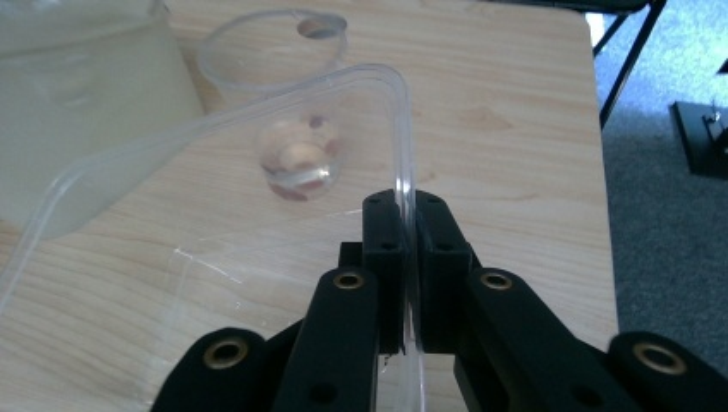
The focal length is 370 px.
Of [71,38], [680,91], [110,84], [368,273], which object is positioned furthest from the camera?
[680,91]

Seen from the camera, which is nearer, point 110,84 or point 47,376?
point 47,376

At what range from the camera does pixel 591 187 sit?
238mm

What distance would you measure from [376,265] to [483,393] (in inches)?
1.20

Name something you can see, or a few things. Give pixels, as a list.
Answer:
- clear plastic lid [258,103]

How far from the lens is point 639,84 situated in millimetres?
1220

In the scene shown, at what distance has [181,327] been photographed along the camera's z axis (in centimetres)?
19.8

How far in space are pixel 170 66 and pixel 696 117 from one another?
142.4 cm

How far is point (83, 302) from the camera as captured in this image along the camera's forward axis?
0.680 feet

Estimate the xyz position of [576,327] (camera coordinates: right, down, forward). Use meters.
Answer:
(0.107, 0.061, 0.187)

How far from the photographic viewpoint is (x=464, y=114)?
0.283 m

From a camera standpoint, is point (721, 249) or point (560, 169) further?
point (721, 249)

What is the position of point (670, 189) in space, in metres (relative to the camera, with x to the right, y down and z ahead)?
(0.814, -0.042, 0.981)

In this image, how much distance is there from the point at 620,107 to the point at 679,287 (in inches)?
23.59

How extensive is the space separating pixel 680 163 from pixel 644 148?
0.095m

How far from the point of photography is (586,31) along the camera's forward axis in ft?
1.128

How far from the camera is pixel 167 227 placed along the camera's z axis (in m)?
0.235

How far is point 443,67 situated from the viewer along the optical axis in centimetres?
31.8
